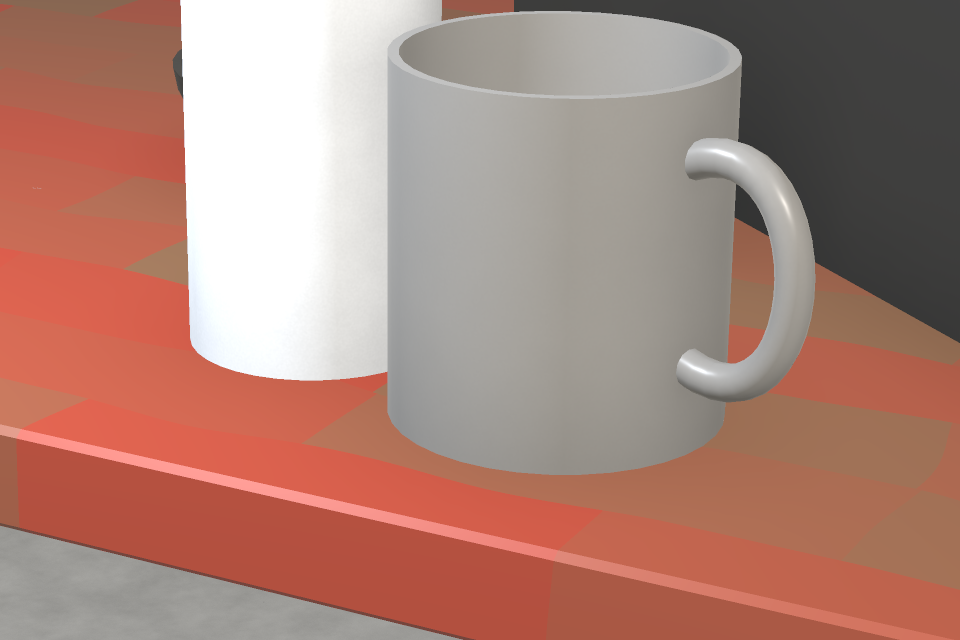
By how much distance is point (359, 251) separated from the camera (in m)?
0.71

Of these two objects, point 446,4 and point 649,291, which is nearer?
point 649,291

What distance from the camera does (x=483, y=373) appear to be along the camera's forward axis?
2.149 feet

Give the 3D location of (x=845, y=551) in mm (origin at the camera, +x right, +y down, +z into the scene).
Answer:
(88, 55, 619)

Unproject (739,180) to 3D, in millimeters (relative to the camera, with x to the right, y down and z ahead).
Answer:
(63, -34, 632)

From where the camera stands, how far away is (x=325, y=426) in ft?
2.26

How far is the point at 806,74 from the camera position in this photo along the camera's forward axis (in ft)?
2.66

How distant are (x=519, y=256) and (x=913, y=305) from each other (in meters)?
0.18

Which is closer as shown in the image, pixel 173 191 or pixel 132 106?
pixel 173 191

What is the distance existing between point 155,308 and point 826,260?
211mm

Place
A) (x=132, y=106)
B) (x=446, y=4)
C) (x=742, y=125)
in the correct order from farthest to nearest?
(x=446, y=4) > (x=132, y=106) > (x=742, y=125)

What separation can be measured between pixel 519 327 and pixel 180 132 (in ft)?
1.10

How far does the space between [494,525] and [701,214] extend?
0.10m

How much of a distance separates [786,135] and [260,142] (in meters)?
0.20

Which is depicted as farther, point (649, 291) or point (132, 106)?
point (132, 106)

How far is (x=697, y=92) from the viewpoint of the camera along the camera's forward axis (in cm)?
63.8

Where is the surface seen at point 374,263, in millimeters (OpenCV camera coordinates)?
(-29, -16, 713)

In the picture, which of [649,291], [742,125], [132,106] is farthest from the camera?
[132,106]

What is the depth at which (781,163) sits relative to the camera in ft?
2.73

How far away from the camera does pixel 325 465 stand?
0.66 meters

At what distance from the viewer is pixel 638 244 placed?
64.2 centimetres

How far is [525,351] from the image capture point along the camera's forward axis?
64.9 centimetres

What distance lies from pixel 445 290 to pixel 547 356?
31 millimetres
